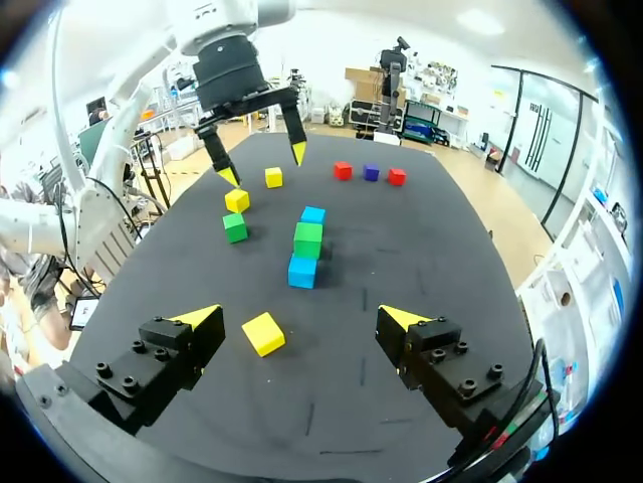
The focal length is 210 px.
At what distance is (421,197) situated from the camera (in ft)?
1.374

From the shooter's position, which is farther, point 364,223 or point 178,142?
point 178,142

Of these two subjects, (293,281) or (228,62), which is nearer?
(228,62)

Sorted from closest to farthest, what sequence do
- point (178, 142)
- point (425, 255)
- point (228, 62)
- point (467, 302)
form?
point (228, 62), point (467, 302), point (425, 255), point (178, 142)

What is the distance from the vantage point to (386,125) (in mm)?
2257

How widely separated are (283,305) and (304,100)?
4.017 m

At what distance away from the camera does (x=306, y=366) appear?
0.183 meters

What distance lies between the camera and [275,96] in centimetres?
20.7

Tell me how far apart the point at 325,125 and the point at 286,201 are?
3.779 metres

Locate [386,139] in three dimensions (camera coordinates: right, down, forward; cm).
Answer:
(93.0, -111.9, 221.7)

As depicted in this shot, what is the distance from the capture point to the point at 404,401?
14.7cm

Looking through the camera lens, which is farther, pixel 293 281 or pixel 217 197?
pixel 217 197

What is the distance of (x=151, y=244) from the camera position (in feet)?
0.975

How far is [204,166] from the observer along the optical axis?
224.3 cm

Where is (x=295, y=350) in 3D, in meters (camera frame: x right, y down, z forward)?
(-0.012, 0.120, 0.196)

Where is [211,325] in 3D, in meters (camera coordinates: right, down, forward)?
(-0.047, 0.044, 0.089)

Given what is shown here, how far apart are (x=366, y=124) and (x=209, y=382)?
147.02 inches

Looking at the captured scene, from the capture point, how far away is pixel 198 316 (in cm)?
8.4

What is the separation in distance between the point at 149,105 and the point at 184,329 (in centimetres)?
432.8

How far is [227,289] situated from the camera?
0.248 metres

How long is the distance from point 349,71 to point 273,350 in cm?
420.3

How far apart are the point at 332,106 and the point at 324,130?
752 mm

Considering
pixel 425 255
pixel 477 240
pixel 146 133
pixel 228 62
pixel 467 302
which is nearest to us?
pixel 228 62
